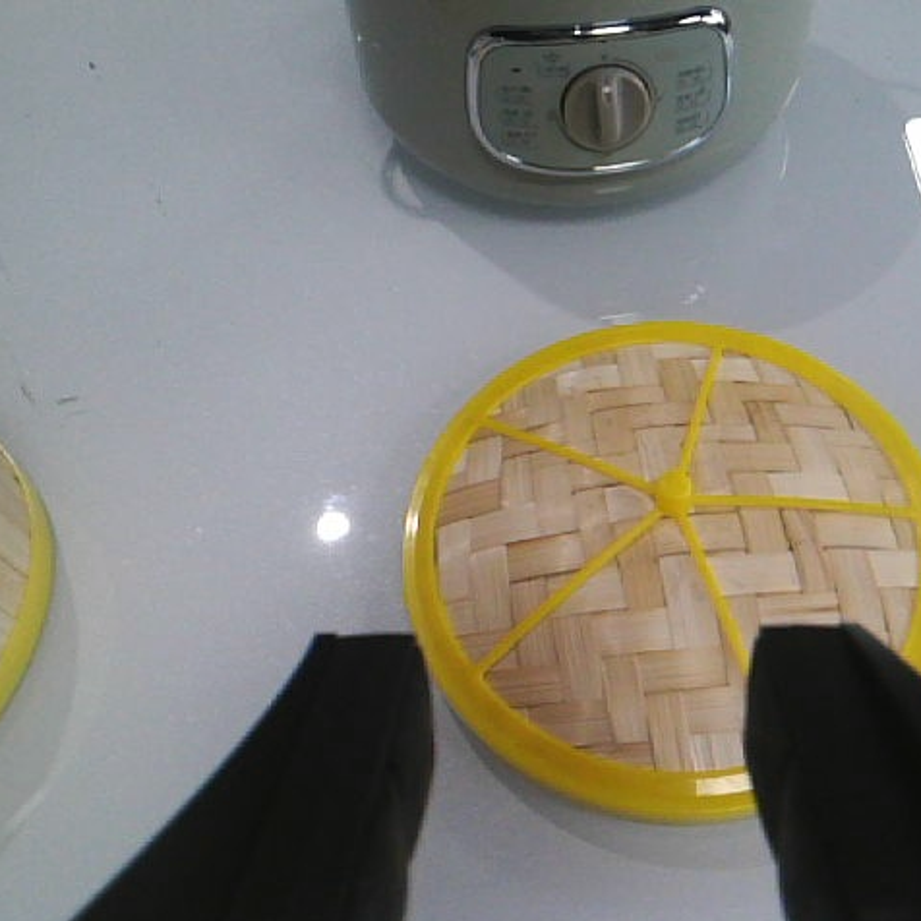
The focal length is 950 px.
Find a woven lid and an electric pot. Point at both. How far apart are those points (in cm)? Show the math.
Woven lid: pixel (658, 492), depth ≈ 37.5 cm
Electric pot: pixel (552, 101), depth ≈ 43.2 cm
Difference across the image ≈ 17.9 cm
Depth difference = 43.2 - 37.5 = 5.7 cm
Straight-line distance = √(difference across the image² + depth difference²) = √(17.9² + 5.7²) = 18.8 cm
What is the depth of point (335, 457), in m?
0.441
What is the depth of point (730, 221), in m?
0.515
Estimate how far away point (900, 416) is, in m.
0.442
